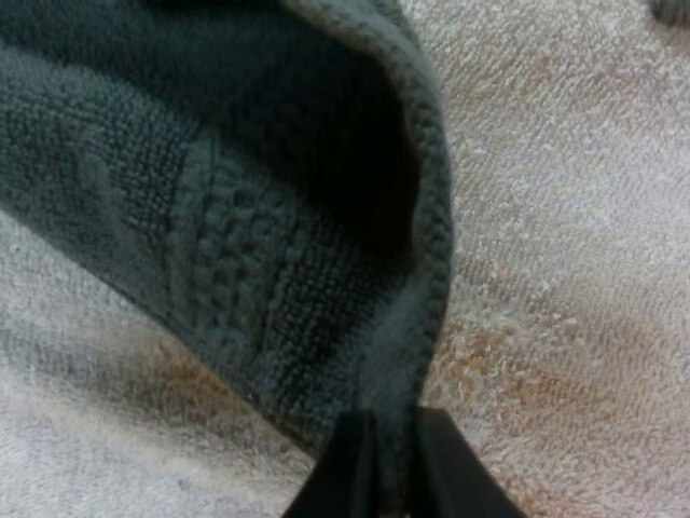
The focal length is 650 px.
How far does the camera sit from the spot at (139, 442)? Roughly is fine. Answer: Around 20 cm
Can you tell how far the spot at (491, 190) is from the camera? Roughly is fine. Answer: Around 21 cm
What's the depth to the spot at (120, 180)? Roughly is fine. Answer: Around 16 cm
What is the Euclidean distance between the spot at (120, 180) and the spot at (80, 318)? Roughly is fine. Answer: Around 6 cm
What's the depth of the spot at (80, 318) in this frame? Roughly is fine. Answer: Around 20 cm
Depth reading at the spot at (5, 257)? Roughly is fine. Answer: Around 19 cm
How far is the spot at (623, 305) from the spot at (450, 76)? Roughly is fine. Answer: Around 9 cm
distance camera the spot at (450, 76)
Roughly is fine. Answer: Around 20 cm
